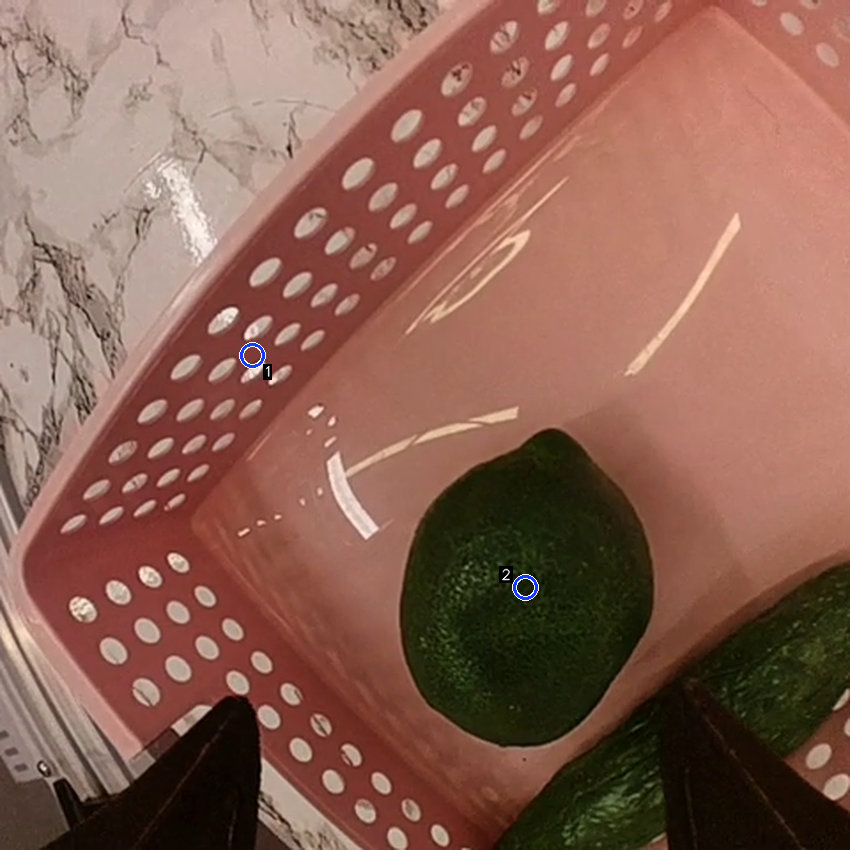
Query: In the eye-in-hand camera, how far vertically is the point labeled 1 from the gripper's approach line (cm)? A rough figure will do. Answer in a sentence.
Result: To bring the jaws onto the point labeled 1 vertically in the wrist view, the gripper should travel 3 cm up.
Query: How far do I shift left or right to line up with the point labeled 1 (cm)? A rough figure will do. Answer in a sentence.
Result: Measured left/right from the fingertips, the point labeled 1 sits 5 cm left.
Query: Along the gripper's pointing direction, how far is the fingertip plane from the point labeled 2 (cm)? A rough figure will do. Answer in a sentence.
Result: In the gripper's forward direction, the gap from the tips to the point labeled 2 measures 4 cm.
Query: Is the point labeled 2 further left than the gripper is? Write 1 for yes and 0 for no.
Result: 0
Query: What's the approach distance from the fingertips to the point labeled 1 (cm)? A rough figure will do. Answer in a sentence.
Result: The approach-axis offset between the TCP and the point labeled 1 is 9 cm.
